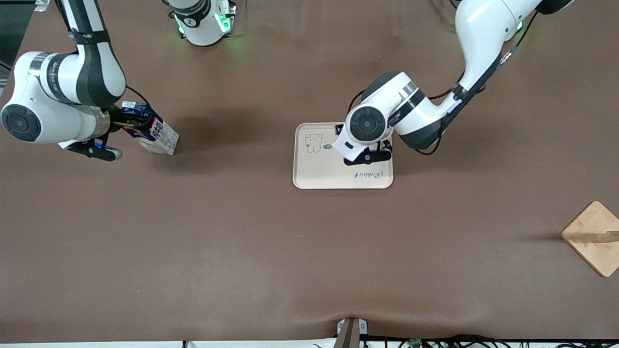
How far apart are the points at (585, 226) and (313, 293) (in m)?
0.794
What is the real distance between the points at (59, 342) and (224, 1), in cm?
117.3
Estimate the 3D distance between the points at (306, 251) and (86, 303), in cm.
61.9
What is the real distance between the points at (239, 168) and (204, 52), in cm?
46.9
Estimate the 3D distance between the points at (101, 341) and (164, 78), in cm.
80.9
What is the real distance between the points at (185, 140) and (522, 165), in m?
1.071
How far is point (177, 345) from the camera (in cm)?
94.3
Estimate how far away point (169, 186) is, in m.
1.104
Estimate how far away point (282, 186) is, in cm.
110.0
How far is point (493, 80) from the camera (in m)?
1.207
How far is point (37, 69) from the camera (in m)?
0.649
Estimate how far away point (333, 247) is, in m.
1.030
